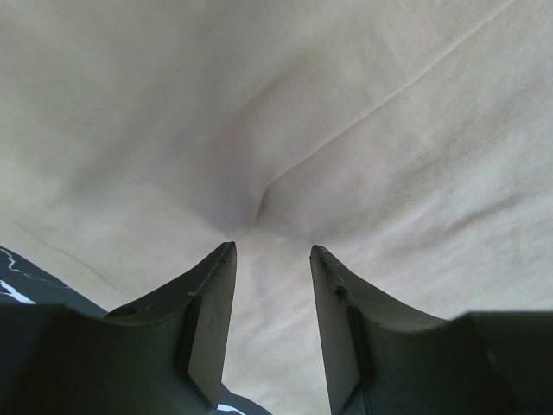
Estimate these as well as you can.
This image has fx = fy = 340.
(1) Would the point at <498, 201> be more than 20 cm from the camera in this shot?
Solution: No.
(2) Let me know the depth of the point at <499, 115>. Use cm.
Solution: 11.4 cm.
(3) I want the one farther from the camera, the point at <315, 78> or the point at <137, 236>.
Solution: The point at <137, 236>.
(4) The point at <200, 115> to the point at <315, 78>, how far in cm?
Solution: 4.8 cm.
